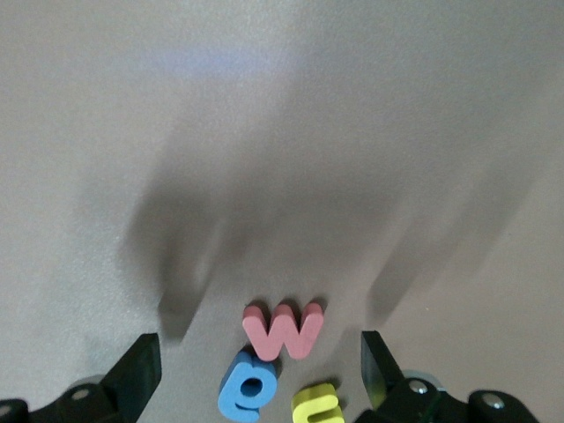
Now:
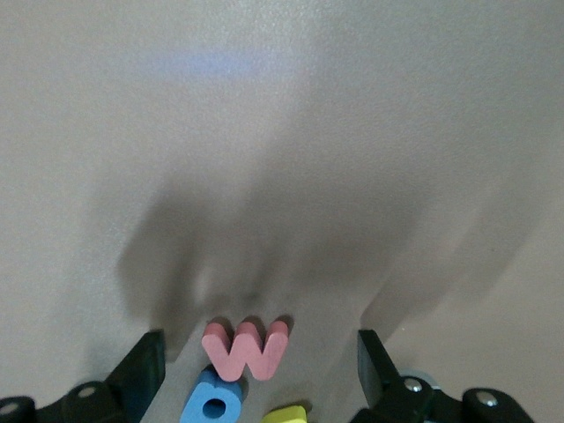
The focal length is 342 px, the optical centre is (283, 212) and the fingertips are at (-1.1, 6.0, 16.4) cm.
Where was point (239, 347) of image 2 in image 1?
[278, 328]
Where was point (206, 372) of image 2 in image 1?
[243, 353]
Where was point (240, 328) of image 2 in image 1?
[277, 310]
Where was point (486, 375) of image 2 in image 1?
[488, 365]
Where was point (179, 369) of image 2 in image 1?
[216, 351]
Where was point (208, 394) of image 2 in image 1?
[246, 373]
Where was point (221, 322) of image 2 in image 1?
[258, 304]
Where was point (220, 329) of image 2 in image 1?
[258, 311]
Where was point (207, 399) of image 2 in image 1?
[245, 379]
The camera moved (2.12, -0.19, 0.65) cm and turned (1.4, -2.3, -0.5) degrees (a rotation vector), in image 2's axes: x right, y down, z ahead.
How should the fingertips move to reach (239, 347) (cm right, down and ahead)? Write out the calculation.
Match in image 1: (278, 328)
Lens distortion: small
Without the rotation = (278, 328) rotated by (-1.4, 2.3, 0.5) degrees = (291, 337)
Disparity in x = 291 - 239 = 52 px
Pixels from centre = 291 - 283 = 8 px
Depth = (focal length * move right - pixels from centre * move ahead) / disparity = (342 * 2.12 - 8 * 0.65) / 52 = (725.04 - 5.2) / 52 = 719.84 / 52 = 13.8 cm
Right of the camera = (x - centre x) * depth / focal length = (239 - 283) * 13.8 / 342 = -1.8 cm
Down from the camera = (y - centre y) * depth / focal length = (347 - 212) * 13.8 / 342 = 5.4 cm
From the fingertips = (right, down, depth) - fingertips = (-1.8, 5.4, 13.8) - (-1.1, 6.0, 16.4) = (-0.7, -0.6, -2.6) cm
Between the fingers? yes
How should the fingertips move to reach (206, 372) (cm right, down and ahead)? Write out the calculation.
Match in image 1: (243, 353)
Lens distortion: small
Without the rotation = (243, 353) rotated by (-1.4, 2.3, 0.5) degrees = (255, 362)
Disparity in x = 255 - 206 = 49 px
Pixels from centre = 255 - 283 = -28 px
Depth = (focal length * move right - pixels from centre * move ahead) / disparity = (342 * 2.12 - (-28) * 0.65) / 49 = (725.04 - (-18.2)) / 49 = 743.24 / 49 = 15.2 cm
Right of the camera = (x - centre x) * depth / focal length = (206 - 283) * 15.2 / 342 = -3.4 cm
Down from the camera = (y - centre y) * depth / focal length = (372 - 212) * 15.2 / 342 = 7.1 cm
From the fingertips = (right, down, depth) - fingertips = (-3.4, 7.1, 15.2) - (-1.1, 6.0, 16.4) = (-2.3, 1.1, -1.2) cm
Between the fingers? maybe
